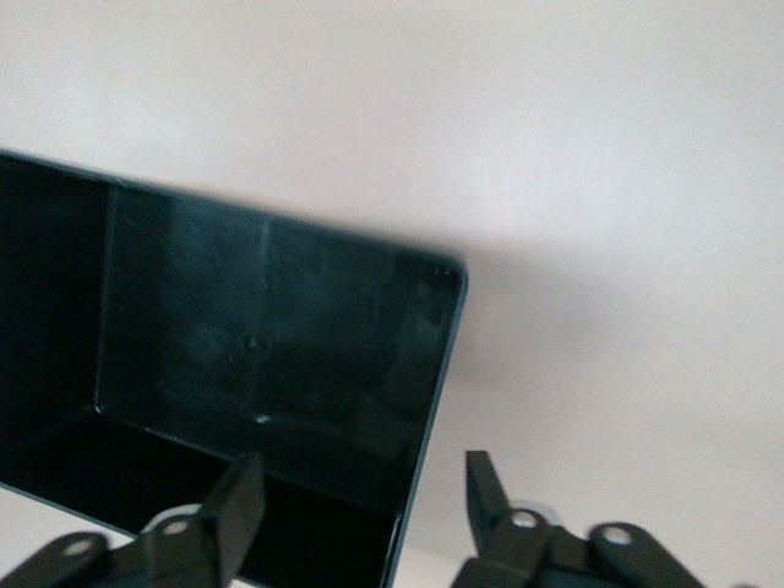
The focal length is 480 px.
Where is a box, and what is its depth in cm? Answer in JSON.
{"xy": [184, 331], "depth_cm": 40.6}
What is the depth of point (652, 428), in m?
0.328
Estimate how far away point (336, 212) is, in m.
0.355
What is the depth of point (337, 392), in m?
0.380
